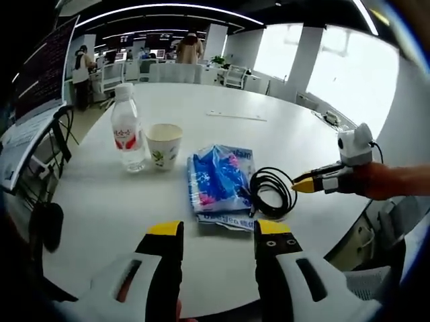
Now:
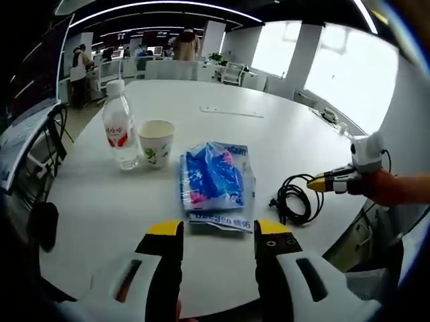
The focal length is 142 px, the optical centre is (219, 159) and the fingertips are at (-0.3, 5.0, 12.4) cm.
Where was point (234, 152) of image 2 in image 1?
[239, 156]
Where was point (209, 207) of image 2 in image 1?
[219, 208]
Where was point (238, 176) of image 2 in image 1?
[244, 178]
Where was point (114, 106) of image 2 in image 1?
[123, 109]
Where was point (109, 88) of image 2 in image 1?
[118, 91]
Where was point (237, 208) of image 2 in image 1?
[245, 210]
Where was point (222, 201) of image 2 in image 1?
[230, 203]
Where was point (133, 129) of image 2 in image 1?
[141, 131]
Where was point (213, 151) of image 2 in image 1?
[220, 154]
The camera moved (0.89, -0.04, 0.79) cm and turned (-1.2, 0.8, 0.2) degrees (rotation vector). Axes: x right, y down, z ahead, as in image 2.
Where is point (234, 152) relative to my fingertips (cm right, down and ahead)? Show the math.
Same point in image 1: (239, 156)
Lens distortion: small
Without the rotation = (239, 156) rotated by (1.2, -0.8, -0.2) degrees = (237, 153)
Shift in x = 237 − 234 = 3 px, too small to triangulate
Depth ≈ 33.5 cm
Right of the camera = (x − centre x) × depth ÷ focal length = (234 − 219) × 33.5 ÷ 142 = 3.5 cm
Down from the camera = (y − centre y) × depth ÷ focal length = (152 − 159) × 33.5 ÷ 142 = -1.7 cm
Offset = (right, down, depth) − fingertips = (3.5, -1.7, 33.5) − (-0.3, 5.0, 12.4) = (3.8, -6.7, 21.1) cm
Between the fingers? no
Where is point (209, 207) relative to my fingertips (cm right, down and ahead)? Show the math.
Same point in image 1: (219, 208)
Lens distortion: small
Without the rotation = (219, 208) rotated by (1.2, -0.8, -0.2) degrees = (217, 205)
Shift in x = 217 − 209 = 8 px, too small to triangulate
Depth ≈ 20.9 cm
Right of the camera ≈ -1.4 cm
Down from the camera ≈ 7.3 cm
Offset = (right, down, depth) − fingertips = (-1.4, 7.3, 20.9) − (-0.3, 5.0, 12.4) = (-1.1, 2.3, 8.5) cm
Between the fingers? no
